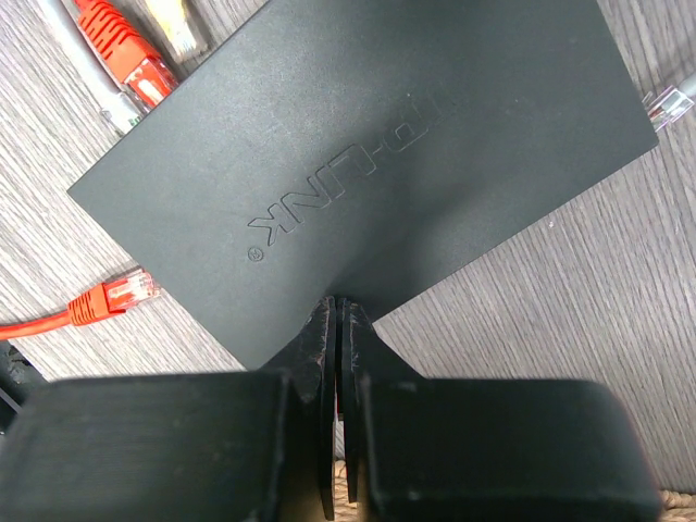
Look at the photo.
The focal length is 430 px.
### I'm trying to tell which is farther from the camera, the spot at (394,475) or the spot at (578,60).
spot at (578,60)

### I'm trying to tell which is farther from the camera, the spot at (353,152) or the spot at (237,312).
spot at (237,312)

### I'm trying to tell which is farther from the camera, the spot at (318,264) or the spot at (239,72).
spot at (318,264)

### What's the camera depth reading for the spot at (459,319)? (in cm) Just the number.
18.4

